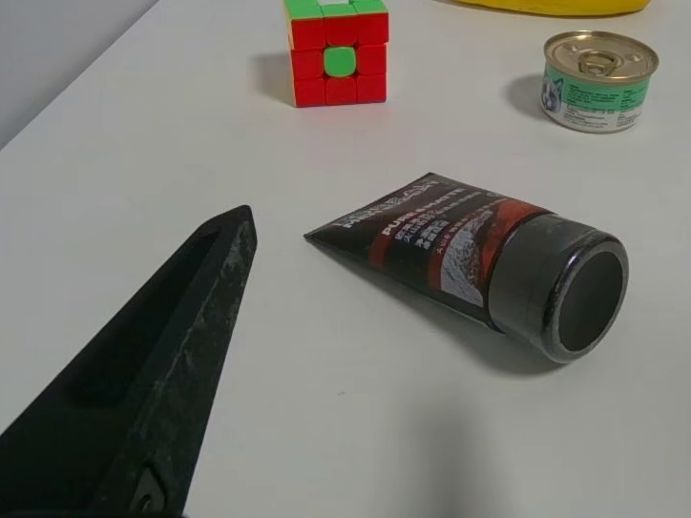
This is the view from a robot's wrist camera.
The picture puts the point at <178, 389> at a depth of 88 mm.
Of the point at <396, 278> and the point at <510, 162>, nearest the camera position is the point at <396, 278>.
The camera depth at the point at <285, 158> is 336 mm.
